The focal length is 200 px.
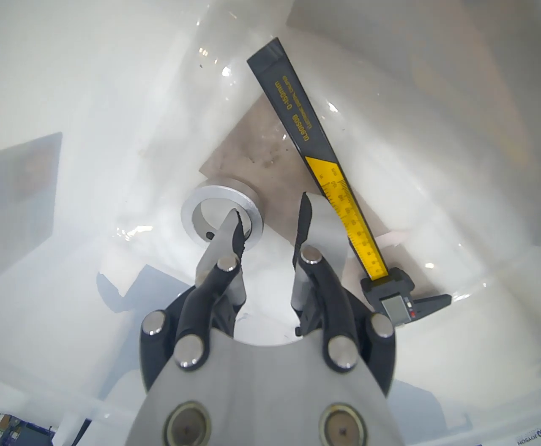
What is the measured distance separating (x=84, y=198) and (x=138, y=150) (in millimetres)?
61

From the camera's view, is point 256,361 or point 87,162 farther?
point 87,162

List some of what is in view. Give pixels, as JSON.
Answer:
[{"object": "silver metal ring", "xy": [191, 211]}]

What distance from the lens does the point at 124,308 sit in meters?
0.20

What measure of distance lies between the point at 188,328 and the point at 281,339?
0.19 meters

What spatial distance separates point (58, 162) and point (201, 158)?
9.7 centimetres

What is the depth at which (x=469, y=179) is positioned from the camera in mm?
114

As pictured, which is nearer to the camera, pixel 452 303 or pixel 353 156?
pixel 353 156

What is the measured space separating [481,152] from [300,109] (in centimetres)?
10.7

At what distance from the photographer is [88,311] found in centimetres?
21.4

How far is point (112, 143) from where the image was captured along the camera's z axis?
11.2 cm

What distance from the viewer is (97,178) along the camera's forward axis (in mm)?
124

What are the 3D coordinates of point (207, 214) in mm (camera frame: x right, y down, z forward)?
(-41, 0, 135)

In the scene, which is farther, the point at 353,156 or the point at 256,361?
the point at 353,156

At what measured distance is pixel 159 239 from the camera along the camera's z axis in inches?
5.91

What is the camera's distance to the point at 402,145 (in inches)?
4.18

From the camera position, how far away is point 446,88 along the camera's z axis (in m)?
0.09

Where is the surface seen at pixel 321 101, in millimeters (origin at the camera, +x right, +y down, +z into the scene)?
(25, -56, 97)
